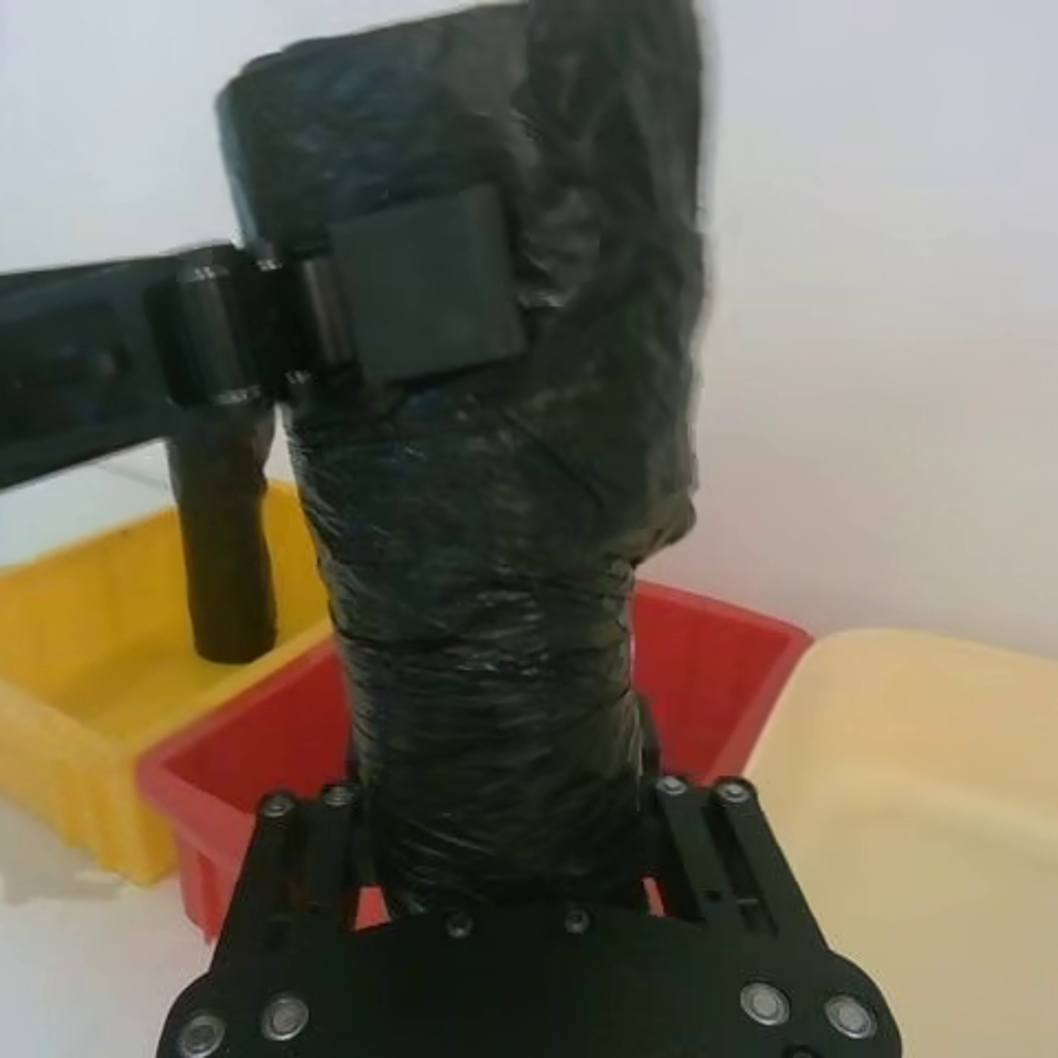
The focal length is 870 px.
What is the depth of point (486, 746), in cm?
12.5
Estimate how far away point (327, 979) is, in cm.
10.7
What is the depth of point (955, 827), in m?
0.355
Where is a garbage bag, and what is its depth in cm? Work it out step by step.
Pixel: (490, 505)
Opposite edges: (301, 484), (688, 435)
Size in pixels = sqrt((688 - 301)^2 + (484 - 435)^2) = 390 px
Real size: about 4.8 cm
Distance = focal length * real size / size in pixels = 870 * 4.8 / 390 = 10.7 cm
